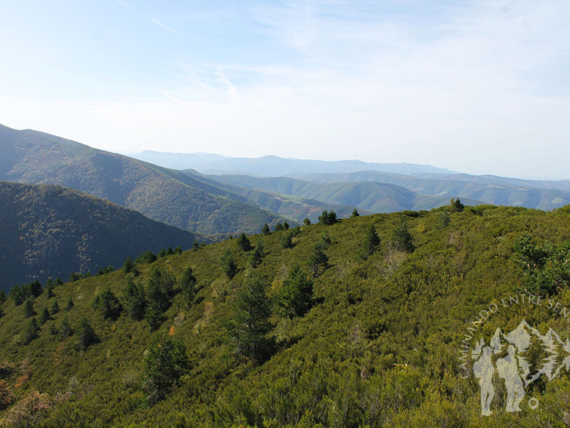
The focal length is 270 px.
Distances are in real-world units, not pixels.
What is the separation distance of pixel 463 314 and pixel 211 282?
1090 inches

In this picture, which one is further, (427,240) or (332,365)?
(427,240)

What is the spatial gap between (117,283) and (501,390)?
49136mm

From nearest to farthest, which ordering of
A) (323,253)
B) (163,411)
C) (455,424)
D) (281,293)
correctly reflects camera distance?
1. (455,424)
2. (163,411)
3. (281,293)
4. (323,253)

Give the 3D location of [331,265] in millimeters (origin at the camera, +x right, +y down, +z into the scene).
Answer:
(4356, 4879, 24705)

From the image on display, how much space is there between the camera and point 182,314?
2766 cm

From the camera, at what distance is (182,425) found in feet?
29.4

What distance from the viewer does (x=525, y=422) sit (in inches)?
206

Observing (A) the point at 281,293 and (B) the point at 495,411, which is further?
(A) the point at 281,293

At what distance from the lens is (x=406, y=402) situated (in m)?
6.94

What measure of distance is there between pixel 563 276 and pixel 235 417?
12020 mm

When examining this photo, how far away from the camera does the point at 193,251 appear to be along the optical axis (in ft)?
159

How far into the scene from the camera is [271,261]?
32.1m

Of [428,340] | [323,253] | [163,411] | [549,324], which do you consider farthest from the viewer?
[323,253]

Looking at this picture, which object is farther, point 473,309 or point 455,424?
point 473,309

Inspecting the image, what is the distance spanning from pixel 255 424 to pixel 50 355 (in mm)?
35984

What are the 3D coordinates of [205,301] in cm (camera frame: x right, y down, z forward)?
(-838, 937, 2816)

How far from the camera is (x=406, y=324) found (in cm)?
1163

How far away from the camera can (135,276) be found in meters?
42.9

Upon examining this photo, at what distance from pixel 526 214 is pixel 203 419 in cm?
2715

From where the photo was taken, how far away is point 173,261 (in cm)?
4541

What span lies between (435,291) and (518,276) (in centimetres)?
340

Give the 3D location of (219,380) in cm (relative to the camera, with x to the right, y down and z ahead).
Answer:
(-310, 798, 1269)
